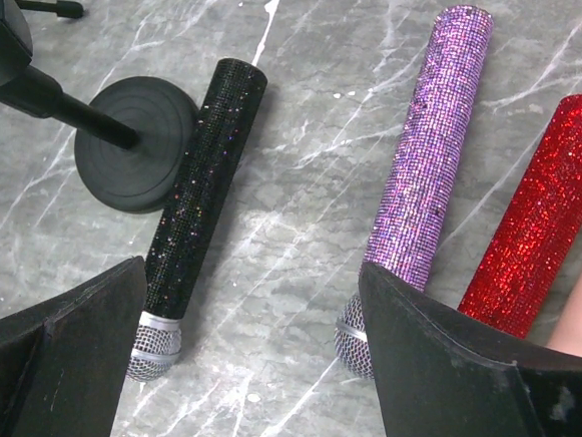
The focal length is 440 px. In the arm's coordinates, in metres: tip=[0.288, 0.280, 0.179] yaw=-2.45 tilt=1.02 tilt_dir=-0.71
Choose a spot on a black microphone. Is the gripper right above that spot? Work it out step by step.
Black microphone: at (236, 86)
Going straight down, the gripper lands at: (323, 269)
Error right in the picture ≈ -0.052 m
Error up in the picture ≈ 0.125 m
Picture right, in the arm's axes = (cos(yaw), sin(yaw)) = (cos(-2.45), sin(-2.45)) = (-0.770, -0.638)
Picture up, in the arm's axes = (-sin(yaw), cos(yaw)) = (0.638, -0.770)
Move = error right × picture right + error up × picture up = -0.052 × (-0.770, -0.638) + 0.125 × (0.638, -0.770) = (0.120, -0.063) m
Target = tip + move = (0.288, 0.280) + (0.120, -0.063) = (0.408, 0.217) m
Length of the move = √(0.120² + (-0.063)²) = 0.136 m
Lined up (within 0.02 m)? 0.136 ≥ 0.02, so no
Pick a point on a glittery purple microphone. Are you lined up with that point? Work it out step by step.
Glittery purple microphone: at (420, 181)
Going straight down, the gripper lands at: (323, 269)
Error right in the picture ≈ 0.065 m
Error up in the picture ≈ 0.052 m
Picture right, in the arm's axes = (cos(yaw), sin(yaw)) = (cos(-2.45), sin(-2.45)) = (-0.770, -0.638)
Picture up, in the arm's axes = (-sin(yaw), cos(yaw)) = (0.638, -0.770)
Move = error right × picture right + error up × picture up = 0.065 × (-0.770, -0.638) + 0.052 × (0.638, -0.770) = (-0.017, -0.082) m
Target = tip + move = (0.288, 0.280) + (-0.017, -0.082) = (0.271, 0.198) m
Length of the move = √((-0.017)² + (-0.082)²) = 0.084 m
Lined up (within 0.02 m)? 0.084 ≥ 0.02, so no
